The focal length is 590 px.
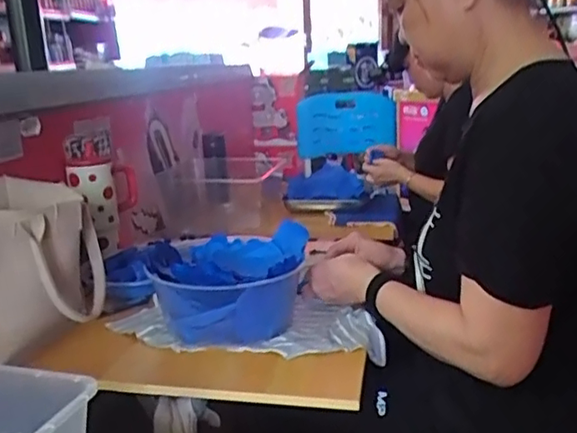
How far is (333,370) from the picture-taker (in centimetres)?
73.7

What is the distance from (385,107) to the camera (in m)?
2.593

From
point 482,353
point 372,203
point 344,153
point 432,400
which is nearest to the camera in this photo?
point 482,353

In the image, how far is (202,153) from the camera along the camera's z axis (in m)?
1.910

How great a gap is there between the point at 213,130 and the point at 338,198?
0.585 m

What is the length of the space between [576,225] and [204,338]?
0.495 metres

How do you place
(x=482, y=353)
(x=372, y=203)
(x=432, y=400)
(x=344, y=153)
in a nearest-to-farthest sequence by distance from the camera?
(x=482, y=353), (x=432, y=400), (x=372, y=203), (x=344, y=153)

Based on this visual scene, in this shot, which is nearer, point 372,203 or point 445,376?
point 445,376

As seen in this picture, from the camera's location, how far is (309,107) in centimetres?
246.7

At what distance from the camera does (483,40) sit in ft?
2.472

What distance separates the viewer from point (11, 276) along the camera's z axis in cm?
75.0

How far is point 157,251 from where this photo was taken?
86.6cm

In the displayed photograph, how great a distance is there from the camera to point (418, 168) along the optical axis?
1.542m

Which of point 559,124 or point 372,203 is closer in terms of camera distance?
point 559,124

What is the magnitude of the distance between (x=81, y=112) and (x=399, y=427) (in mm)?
839

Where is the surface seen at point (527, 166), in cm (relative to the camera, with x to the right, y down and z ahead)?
(28.4, -5.9, 69.6)

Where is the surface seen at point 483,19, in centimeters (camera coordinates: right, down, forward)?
(24.7, -25.1, 74.4)

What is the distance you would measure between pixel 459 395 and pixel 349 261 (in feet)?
0.756

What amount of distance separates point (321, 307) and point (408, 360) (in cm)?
15.8

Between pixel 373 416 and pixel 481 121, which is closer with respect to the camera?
pixel 481 121

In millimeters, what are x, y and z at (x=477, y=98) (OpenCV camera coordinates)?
(254, -158, 785)

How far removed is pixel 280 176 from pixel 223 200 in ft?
0.614

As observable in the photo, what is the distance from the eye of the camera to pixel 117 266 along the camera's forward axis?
3.367ft
